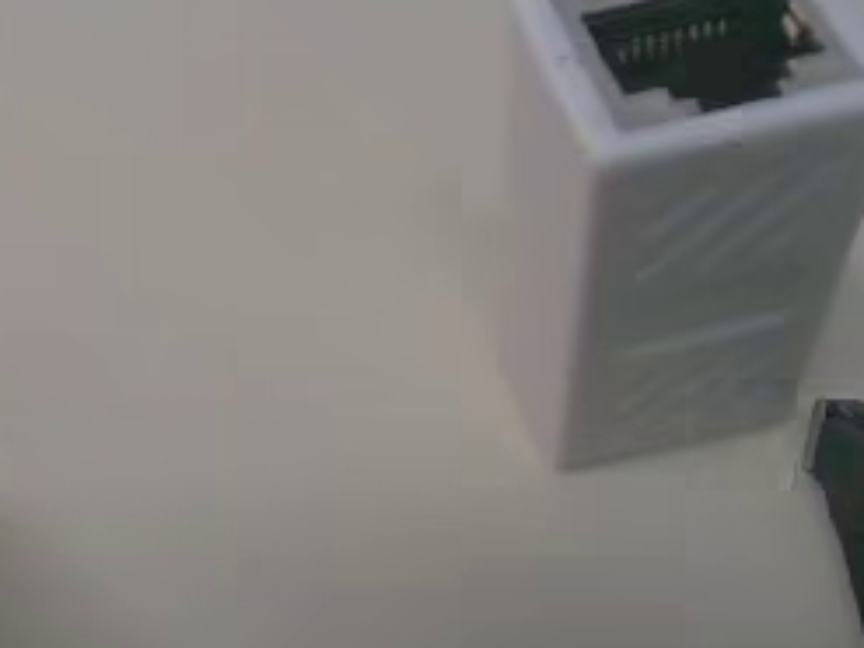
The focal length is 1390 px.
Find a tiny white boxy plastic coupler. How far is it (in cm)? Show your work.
Position in the image: (701, 194)
Endpoints: (513, 197), (863, 214)
Size in pixels = √((863 − 513)² + (214 − 197)²) = 350 px
Physical size ≈ 2.3 cm
Depth = focal length × physical size ÷ size in pixels = 1390 × 2.3 ÷ 350 = 9.1 cm
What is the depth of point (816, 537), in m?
0.104
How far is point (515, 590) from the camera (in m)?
0.103
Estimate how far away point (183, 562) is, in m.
0.104
